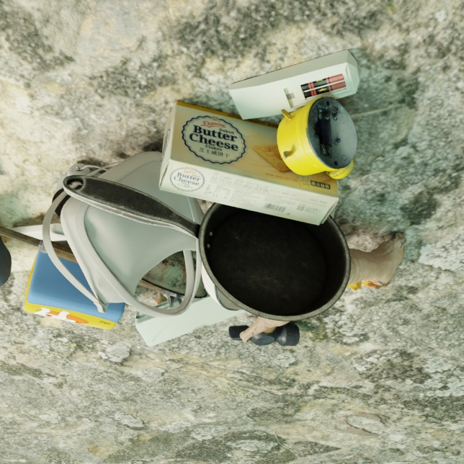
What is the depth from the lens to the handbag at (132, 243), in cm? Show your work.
Edge pixels: (154, 151), (154, 316)
Physical span across the view ≈ 21.9 cm
Apparent span = 316 - 151 = 165 px
Focal length ≈ 660 px
Depth = focal length · physical span / apparent span = 660 · 21.9 / 165 = 87.6 cm
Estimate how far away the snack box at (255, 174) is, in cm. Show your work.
Edge pixels: (162, 143), (338, 188)
Physical span across the view ≈ 22.0 cm
Apparent span = √((338 - 162)² + (188 - 143)²) = 182 px
Depth = focal length · physical span / apparent span = 660 · 22.0 / 182 = 79.8 cm
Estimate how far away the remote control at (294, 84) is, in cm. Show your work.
Edge pixels: (234, 104), (359, 69)
Physical span across the view ≈ 14.7 cm
Apparent span = √((359 - 234)² + (104 - 69)²) = 130 px
Depth = focal length · physical span / apparent span = 660 · 14.7 / 130 = 74.6 cm
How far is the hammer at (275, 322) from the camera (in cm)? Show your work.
Edge pixels: (242, 341), (353, 263)
Physical span across the view ≈ 22.3 cm
Apparent span = √((353 - 242)² + (341 - 263)²) = 136 px
Depth = focal length · physical span / apparent span = 660 · 22.3 / 136 = 108.2 cm
